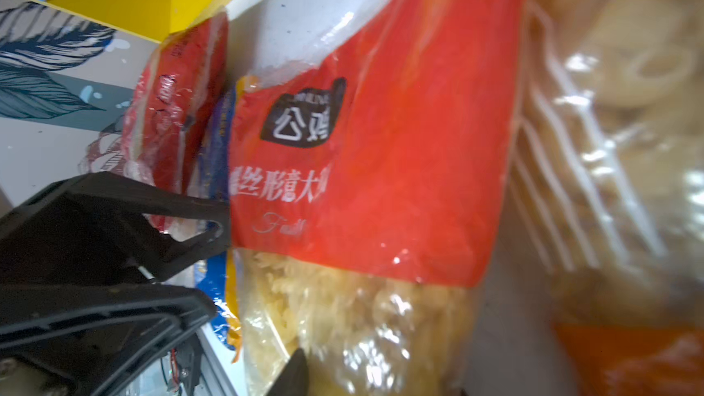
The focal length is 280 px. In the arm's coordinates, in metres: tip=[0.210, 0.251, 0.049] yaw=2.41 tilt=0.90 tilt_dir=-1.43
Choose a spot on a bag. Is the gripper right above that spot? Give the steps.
Bag: pixel (369, 148)
Going straight down, the gripper lands at: (367, 362)
Offset right in the picture ≈ 0.015 m
Offset up in the picture ≈ 0.064 m
Picture right, in the arm's axes = (cos(yaw), sin(yaw)) = (cos(2.41), sin(2.41)) = (-0.744, 0.668)
Picture up, in the arm's axes = (-sin(yaw), cos(yaw)) = (-0.668, -0.744)
Move = offset right × picture right + offset up × picture up = 0.015 × (-0.744, 0.668) + 0.064 × (-0.668, -0.744) = (-0.054, -0.038) m
Target = tip + move = (0.210, 0.251) + (-0.054, -0.038) = (0.156, 0.213) m
Distance to move = √((-0.054)² + (-0.038)²) = 0.066 m
Lined up (within 0.02 m)? 0.066 ≥ 0.02, so no
